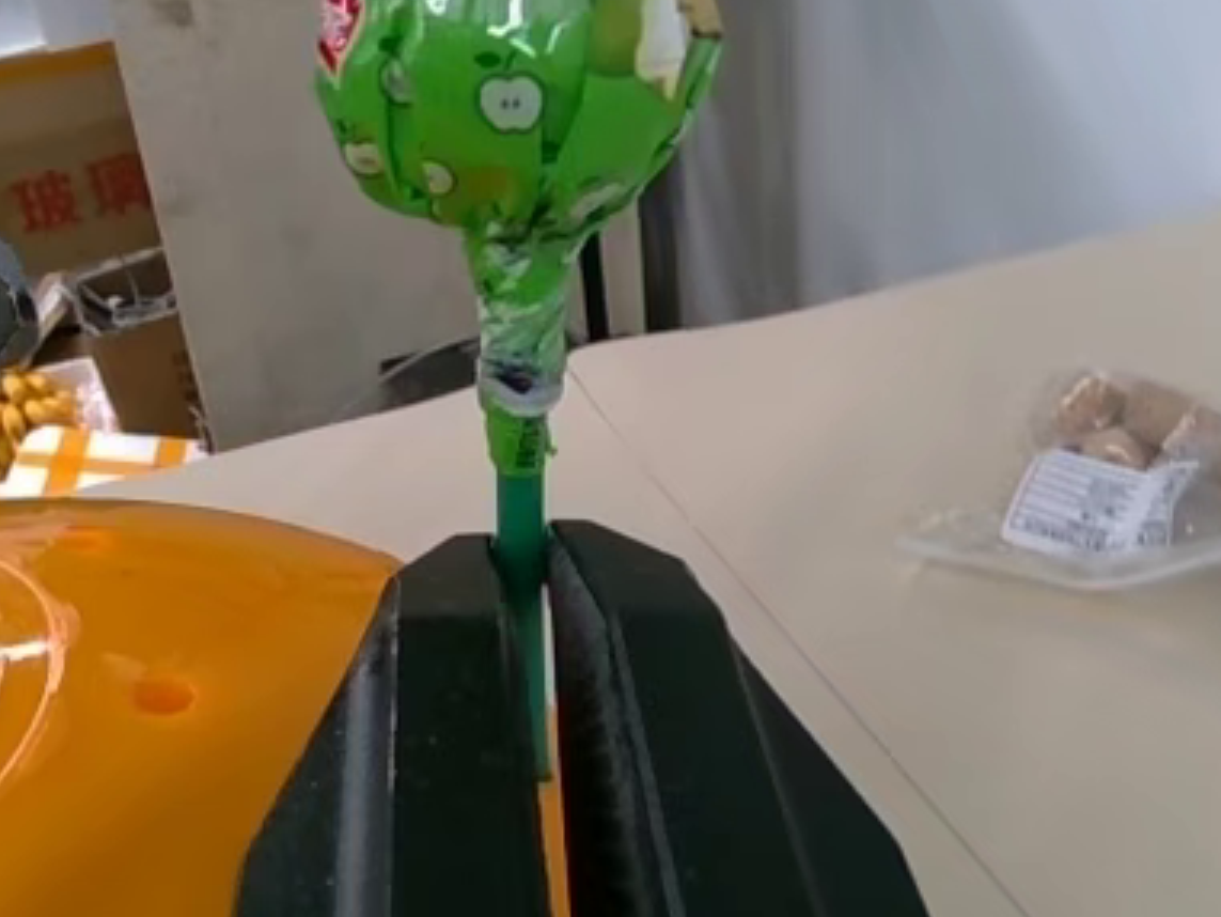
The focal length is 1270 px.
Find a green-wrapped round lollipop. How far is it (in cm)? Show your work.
Position in the image: (520, 62)
Opposite edges: (315, 73), (639, 193)
Span in the image = √((639 − 315)² + (193 − 73)²) = 346 px
Physical span ≈ 2.7 cm
Distance = focal length × physical span / span in the image = 1270 × 2.7 / 346 = 9.9 cm
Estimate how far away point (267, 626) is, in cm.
12.2
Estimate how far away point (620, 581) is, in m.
0.087
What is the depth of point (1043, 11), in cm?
81.3
